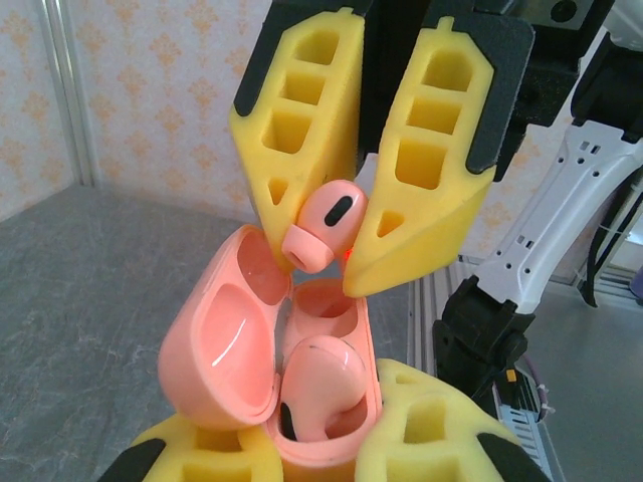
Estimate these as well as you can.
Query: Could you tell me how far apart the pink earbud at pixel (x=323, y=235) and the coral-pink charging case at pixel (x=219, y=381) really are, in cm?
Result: 3.9
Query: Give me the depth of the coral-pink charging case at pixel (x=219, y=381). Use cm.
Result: 5.8
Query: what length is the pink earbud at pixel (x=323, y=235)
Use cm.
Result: 2.2
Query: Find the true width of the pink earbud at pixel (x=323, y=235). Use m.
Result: 0.014
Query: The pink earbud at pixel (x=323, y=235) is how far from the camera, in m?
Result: 0.086
